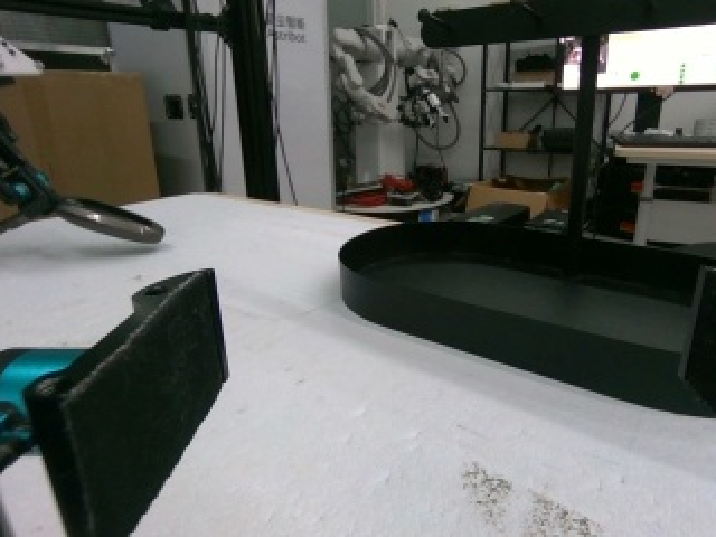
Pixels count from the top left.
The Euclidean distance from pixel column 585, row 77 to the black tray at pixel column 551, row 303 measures 15 centimetres.
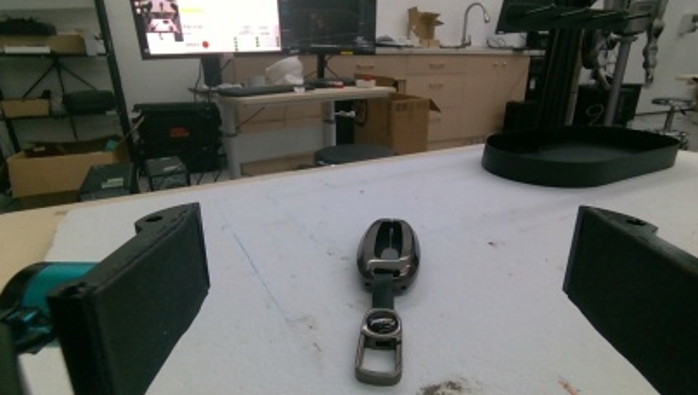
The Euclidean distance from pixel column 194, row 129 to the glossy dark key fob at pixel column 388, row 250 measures 242 centimetres.
